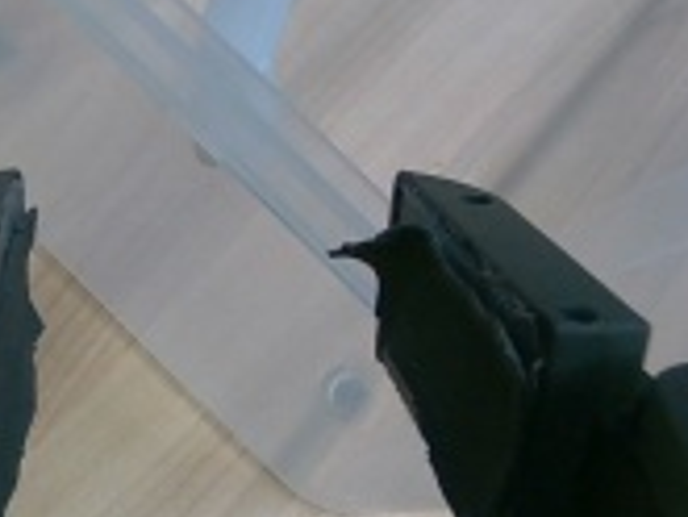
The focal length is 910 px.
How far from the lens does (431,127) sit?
263 mm

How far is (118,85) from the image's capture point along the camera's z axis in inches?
5.84

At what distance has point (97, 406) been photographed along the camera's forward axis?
0.20m

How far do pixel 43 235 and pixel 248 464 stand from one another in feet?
0.23

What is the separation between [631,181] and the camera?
0.29 metres

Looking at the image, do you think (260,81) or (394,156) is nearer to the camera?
(260,81)

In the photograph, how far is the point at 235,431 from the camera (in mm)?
205

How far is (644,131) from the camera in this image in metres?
0.30

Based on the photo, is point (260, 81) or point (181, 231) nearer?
point (260, 81)

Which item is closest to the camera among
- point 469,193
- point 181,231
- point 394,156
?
point 469,193

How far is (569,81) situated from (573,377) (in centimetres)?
22.2

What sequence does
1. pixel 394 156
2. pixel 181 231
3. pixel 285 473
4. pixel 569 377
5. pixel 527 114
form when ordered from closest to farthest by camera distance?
pixel 569 377 → pixel 181 231 → pixel 285 473 → pixel 394 156 → pixel 527 114

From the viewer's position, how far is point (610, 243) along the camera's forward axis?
0.26 m

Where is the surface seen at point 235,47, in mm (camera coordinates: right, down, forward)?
(-14, -28, 118)

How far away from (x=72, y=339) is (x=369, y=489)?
0.252 feet

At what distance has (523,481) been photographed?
0.283 feet

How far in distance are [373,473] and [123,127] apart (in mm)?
105

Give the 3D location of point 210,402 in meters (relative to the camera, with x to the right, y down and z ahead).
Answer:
(-0.031, 0.033, 0.204)

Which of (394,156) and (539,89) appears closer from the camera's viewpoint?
(394,156)

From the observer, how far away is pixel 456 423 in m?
0.10

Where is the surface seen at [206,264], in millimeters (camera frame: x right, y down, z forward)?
(-29, 1, 188)

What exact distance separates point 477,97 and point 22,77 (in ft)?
0.48

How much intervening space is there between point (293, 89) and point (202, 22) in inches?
5.30
